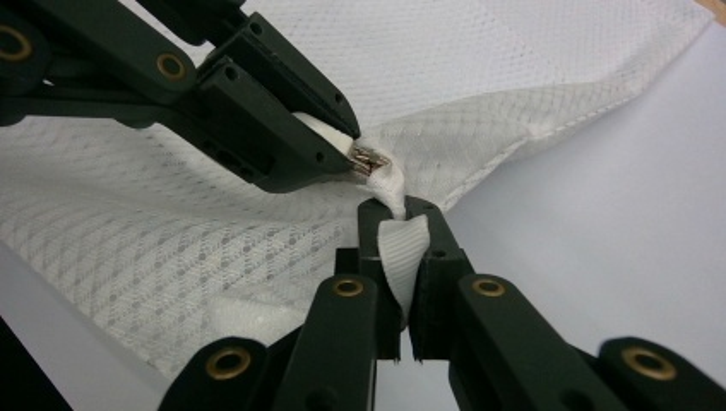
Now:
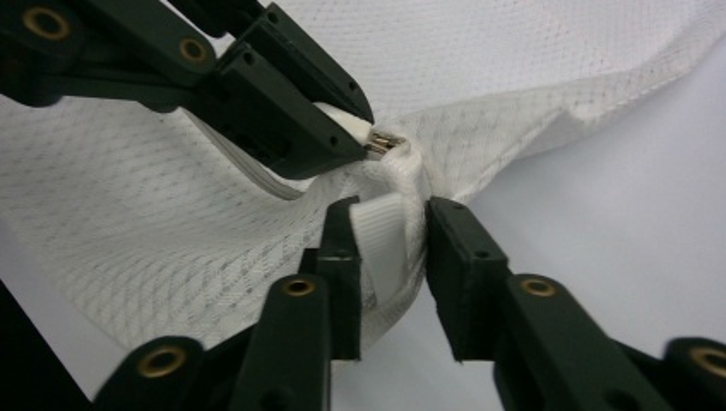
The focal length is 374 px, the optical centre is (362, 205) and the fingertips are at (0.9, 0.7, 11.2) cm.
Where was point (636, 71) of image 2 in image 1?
[595, 88]
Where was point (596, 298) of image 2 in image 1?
[567, 298]
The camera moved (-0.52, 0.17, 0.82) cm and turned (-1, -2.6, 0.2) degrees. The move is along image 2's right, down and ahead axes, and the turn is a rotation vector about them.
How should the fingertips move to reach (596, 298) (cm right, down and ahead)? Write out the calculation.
Match in image 1: (567, 298)
Lens distortion: small
With the camera's turn undone = (567, 298) rotated by (1, 2.6, -0.2) degrees = (589, 293)
Parallax in x = 589 - 596 = -7 px, too small to triangulate
Depth by eye ≈ 17.3 cm
Right of the camera ≈ 11.0 cm
Down from the camera ≈ 4.4 cm
Offset = (right, down, depth) - fingertips = (11.0, 4.4, 17.3) - (0.9, 0.7, 11.2) = (10.1, 3.7, 6.1) cm
Between the fingers? no
